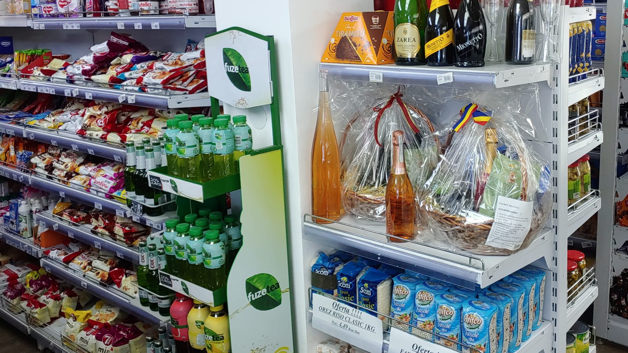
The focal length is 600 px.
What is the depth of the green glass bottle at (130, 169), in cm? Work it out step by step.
Edges: (130, 141), (129, 197)
Physical size ≈ 21.1 cm
Apparent size = √((130 − 129)² + (197 − 141)²) = 56 px
Distance = focal length × physical size ÷ apparent size = 600 × 21.1 ÷ 56 = 226.1 cm
